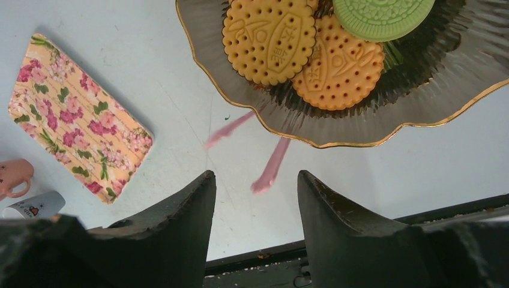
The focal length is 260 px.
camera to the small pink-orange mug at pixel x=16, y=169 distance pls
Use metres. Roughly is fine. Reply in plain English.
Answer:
From the lens, the small pink-orange mug at pixel x=16, y=169 is about 0.56 meters away.
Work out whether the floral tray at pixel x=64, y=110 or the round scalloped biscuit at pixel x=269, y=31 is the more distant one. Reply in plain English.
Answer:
Measured from the camera, the farther of the floral tray at pixel x=64, y=110 and the round scalloped biscuit at pixel x=269, y=31 is the floral tray.
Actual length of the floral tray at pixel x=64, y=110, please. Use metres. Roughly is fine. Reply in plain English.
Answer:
The length of the floral tray at pixel x=64, y=110 is about 0.29 meters.
